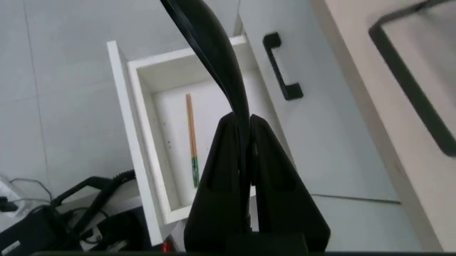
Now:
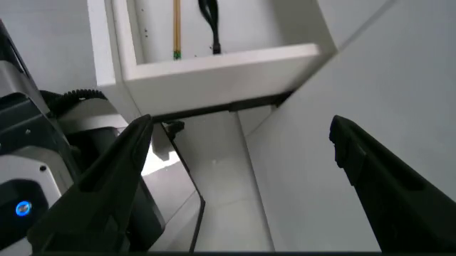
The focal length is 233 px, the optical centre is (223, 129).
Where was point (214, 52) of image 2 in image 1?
hidden
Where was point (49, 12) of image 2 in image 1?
[82, 85]
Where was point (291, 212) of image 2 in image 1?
out of view
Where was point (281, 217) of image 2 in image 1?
out of view
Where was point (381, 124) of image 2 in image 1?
out of view
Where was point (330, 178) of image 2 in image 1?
out of view
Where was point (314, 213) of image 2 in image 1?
out of view
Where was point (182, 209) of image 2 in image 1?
out of view
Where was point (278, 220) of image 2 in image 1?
out of view
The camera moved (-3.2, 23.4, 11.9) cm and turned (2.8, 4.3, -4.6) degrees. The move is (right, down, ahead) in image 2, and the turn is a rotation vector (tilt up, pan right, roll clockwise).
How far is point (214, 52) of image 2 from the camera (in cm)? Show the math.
Match in image 1: hidden, so can't triangulate
Depth by eye ~ 44.8 cm
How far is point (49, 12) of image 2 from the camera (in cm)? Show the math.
Match in image 1: (82, 85)
Lens distortion: small
With the camera's turn undone = (82, 85) rotated by (-2.8, -4.3, 4.6) degrees = (62, 83)
Parallax in y = 83 - 12 = 71 px
Pixels from centre = 83 - 129 = -46 px
Depth = (focal length * move down - pixels from centre * move ahead) / parallax = (233 * 23.4 - (-46) * 11.9) / 71 = (5452.2 - (-547.4)) / 71 = 5999.6 / 71 = 84.5 cm
